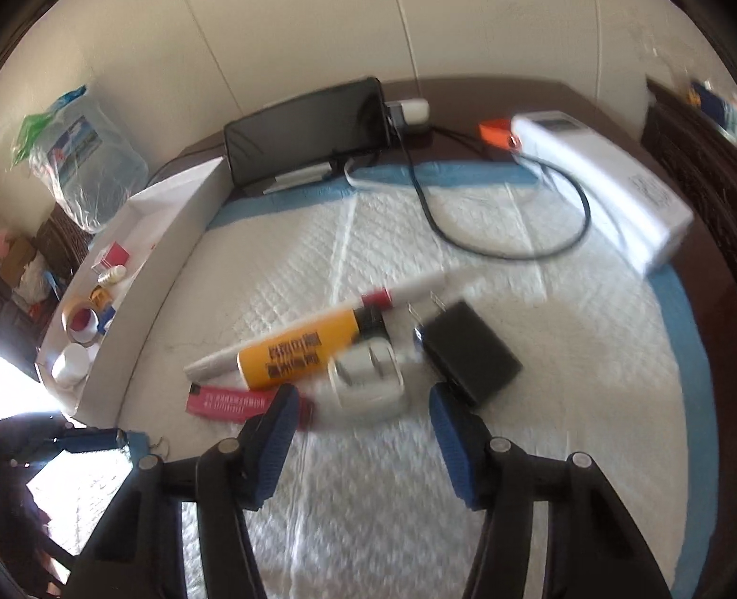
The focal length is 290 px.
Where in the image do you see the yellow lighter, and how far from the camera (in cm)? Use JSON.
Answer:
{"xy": [296, 354], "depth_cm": 13.6}

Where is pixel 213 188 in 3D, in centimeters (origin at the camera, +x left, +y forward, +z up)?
(15.7, 25.5, 11.5)

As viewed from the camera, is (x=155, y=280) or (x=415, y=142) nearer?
(x=155, y=280)

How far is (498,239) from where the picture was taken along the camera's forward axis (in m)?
0.164

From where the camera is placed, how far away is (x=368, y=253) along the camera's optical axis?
17.9 centimetres

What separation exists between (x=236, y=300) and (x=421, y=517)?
17.0cm

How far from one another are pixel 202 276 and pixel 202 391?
0.111m

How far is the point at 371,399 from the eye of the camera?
0.103m

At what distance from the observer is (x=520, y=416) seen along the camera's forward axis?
0.107 metres

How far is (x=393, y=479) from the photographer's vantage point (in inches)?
4.16

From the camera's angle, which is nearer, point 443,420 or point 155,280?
point 443,420

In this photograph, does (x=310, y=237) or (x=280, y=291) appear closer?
(x=280, y=291)

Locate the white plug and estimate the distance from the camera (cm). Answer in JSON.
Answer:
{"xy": [367, 378], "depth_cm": 10.7}

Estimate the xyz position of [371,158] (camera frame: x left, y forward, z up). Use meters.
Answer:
(-0.003, 0.237, 0.124)

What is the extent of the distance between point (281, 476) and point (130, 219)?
467mm

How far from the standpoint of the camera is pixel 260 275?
0.194m

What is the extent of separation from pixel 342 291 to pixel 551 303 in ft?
0.382

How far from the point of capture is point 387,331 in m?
0.147

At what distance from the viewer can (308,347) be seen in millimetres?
136

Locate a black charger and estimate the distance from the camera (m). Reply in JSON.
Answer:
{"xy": [471, 354], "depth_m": 0.111}
